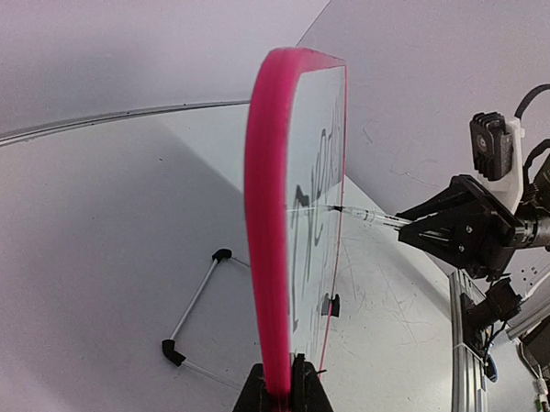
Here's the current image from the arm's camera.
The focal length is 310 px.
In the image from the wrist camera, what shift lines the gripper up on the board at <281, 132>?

Left by 0.1 centimeters; up by 7.9 centimeters

